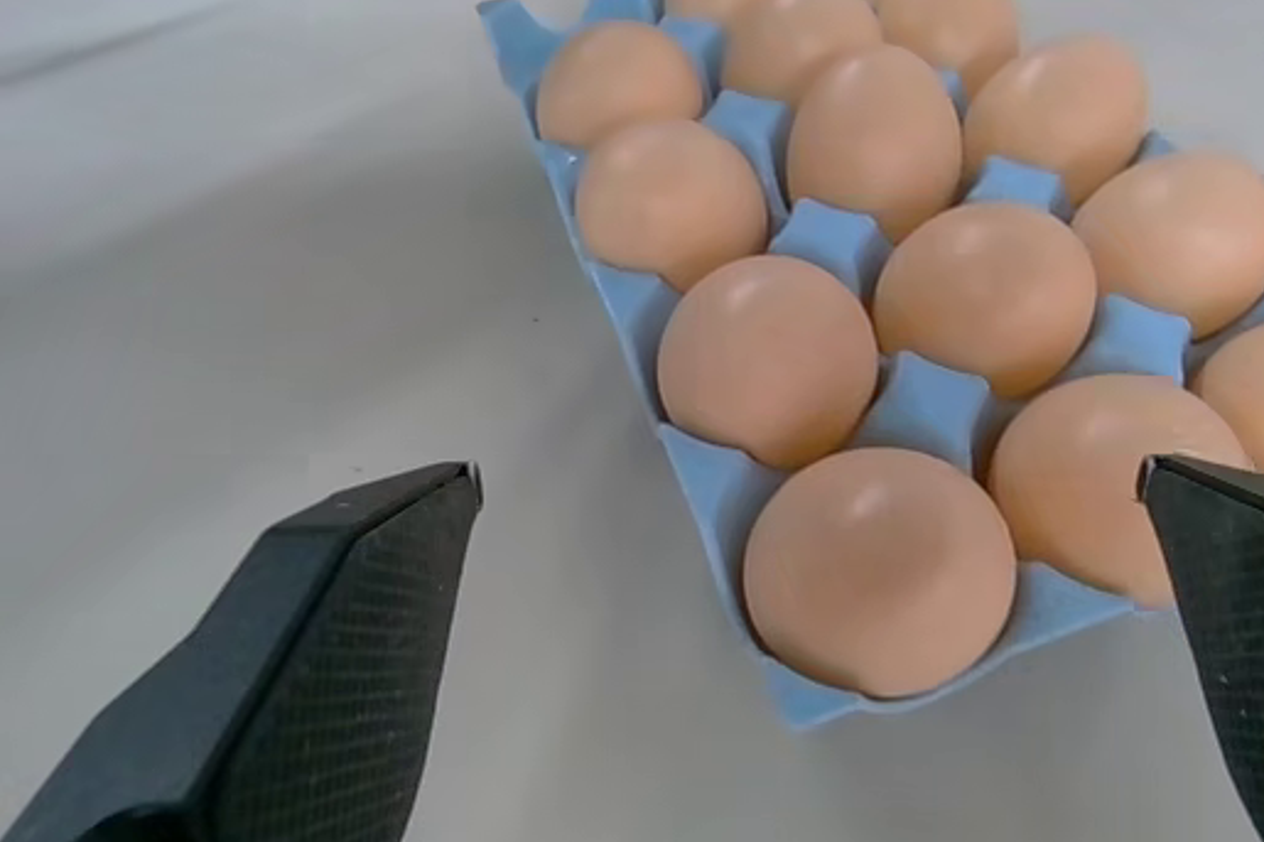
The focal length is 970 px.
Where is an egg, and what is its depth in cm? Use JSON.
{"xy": [882, 556], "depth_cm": 14.9}
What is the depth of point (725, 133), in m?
0.238
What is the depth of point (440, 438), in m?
0.216
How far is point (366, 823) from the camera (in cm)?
7.3
